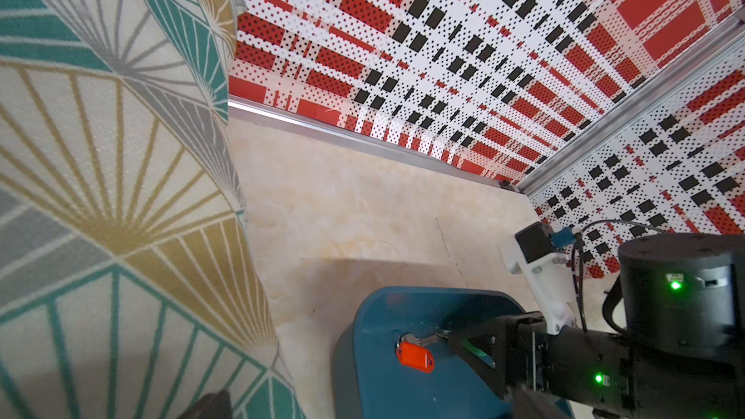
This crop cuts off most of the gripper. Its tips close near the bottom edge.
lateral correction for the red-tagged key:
4.4 centimeters right
